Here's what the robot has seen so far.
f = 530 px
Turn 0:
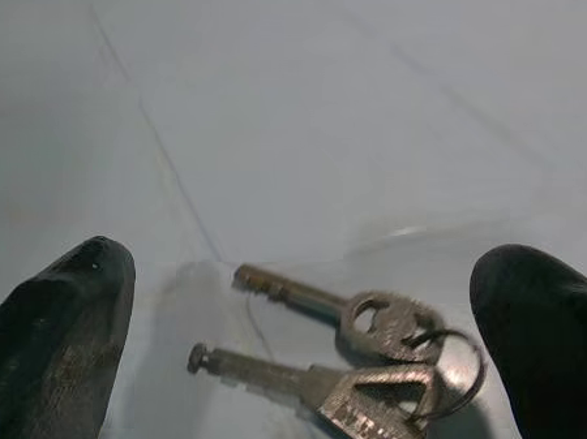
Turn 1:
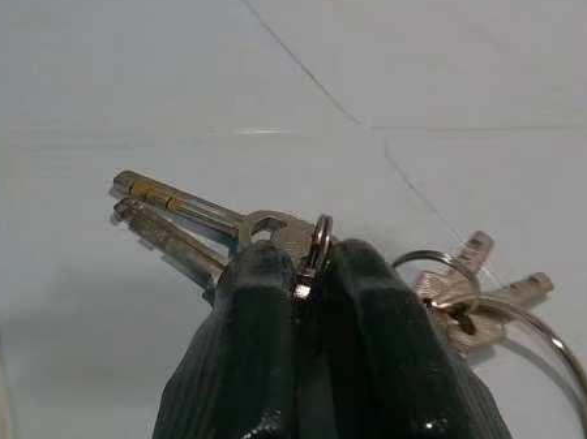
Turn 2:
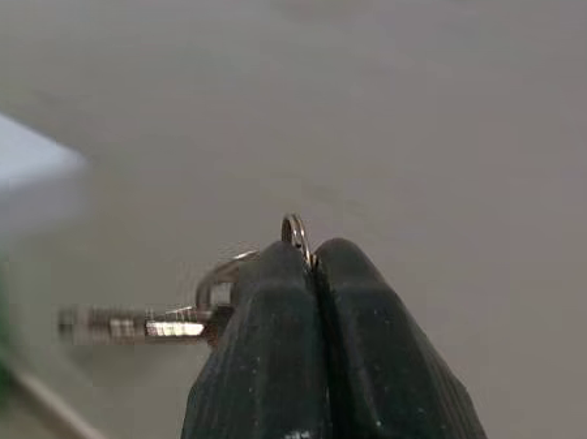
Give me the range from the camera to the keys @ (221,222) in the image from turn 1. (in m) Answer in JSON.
{"result_m": 0.119}
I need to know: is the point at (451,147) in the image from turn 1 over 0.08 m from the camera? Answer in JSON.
{"result": true}
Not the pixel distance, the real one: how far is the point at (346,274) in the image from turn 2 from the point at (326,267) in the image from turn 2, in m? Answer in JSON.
{"result_m": 0.005}
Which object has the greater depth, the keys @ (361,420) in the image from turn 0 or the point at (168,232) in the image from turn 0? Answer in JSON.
{"result": "point at (168,232) in the image from turn 0"}
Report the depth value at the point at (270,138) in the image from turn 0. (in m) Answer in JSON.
{"result_m": 0.188}
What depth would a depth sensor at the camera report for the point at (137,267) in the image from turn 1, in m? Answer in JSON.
{"result_m": 0.105}
